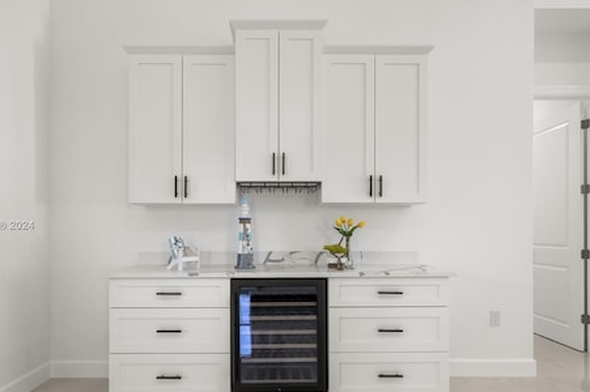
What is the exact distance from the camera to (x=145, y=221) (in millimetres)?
3660

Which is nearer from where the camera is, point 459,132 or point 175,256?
point 175,256

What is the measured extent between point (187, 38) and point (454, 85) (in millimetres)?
2132

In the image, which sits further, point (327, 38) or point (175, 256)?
point (327, 38)

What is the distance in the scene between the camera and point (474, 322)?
3.71 meters

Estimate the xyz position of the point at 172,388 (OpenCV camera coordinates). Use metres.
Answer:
(-0.77, 1.21, 2.86)

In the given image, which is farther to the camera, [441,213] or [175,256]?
[441,213]

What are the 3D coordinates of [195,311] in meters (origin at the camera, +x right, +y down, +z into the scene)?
(-0.62, 0.73, 2.90)

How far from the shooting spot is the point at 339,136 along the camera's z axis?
3.34 m

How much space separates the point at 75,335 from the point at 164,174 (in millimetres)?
1516

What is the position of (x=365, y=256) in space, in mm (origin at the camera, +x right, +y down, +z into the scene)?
(549, 478, 3661)

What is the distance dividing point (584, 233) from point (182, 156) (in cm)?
372

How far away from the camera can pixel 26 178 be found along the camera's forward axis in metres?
3.35

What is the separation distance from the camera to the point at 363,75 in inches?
132

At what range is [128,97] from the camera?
3399 millimetres

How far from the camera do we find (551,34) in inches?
174

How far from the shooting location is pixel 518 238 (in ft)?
12.3

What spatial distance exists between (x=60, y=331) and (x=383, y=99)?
119 inches

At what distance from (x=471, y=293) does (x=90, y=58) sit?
139 inches

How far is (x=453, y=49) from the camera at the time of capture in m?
3.83

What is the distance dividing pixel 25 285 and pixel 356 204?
2441 millimetres
